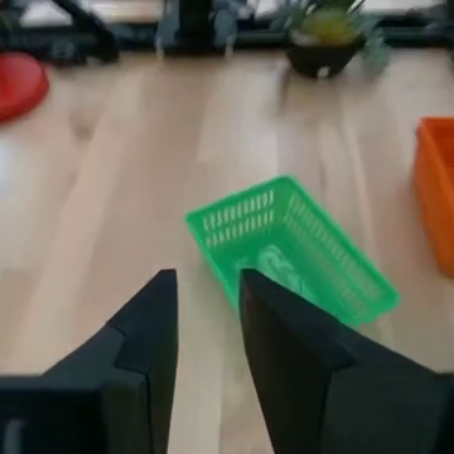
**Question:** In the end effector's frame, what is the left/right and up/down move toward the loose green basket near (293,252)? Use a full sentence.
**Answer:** The alignment correction needed for the loose green basket near (293,252) in the end effector's frame is 4.2 in right and 4.2 in down.

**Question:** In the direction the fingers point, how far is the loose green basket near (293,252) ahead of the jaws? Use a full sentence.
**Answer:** The loose green basket near (293,252) lies ahead of the gripper tips, along the gripper axis, by 10.4 in.

